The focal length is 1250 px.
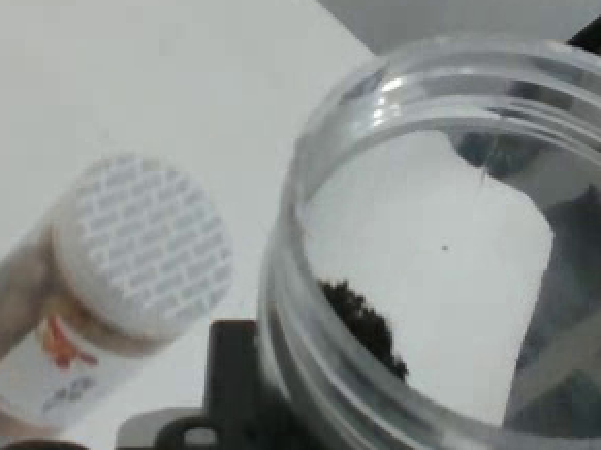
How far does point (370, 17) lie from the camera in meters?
1.22

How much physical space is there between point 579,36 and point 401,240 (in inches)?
29.48

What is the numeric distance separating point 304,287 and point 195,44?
0.54 m

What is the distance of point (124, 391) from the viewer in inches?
20.89

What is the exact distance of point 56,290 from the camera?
0.41m

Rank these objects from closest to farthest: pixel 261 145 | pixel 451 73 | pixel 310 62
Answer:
pixel 451 73 < pixel 261 145 < pixel 310 62

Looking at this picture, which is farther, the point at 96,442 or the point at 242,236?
the point at 242,236

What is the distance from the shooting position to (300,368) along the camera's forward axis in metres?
0.16

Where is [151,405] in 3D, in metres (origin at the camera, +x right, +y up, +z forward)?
(-0.064, -0.078, 0.536)

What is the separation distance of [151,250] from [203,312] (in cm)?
2.7

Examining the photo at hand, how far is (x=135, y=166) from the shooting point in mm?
431

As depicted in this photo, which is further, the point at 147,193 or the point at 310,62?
the point at 310,62

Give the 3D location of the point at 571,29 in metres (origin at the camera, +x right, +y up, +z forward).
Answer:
(0.249, 0.180, 1.172)

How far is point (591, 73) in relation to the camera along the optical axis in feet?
0.61

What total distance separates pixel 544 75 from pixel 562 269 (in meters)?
0.03

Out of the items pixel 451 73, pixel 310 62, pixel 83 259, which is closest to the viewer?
pixel 451 73

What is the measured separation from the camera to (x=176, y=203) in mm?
436

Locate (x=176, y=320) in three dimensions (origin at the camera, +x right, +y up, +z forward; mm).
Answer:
(-41, -32, 411)

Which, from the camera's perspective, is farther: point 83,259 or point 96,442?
point 96,442

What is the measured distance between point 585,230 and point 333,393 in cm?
5.9

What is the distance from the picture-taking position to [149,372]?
544 millimetres

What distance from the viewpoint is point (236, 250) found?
0.62 m

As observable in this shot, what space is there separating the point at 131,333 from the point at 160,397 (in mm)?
134
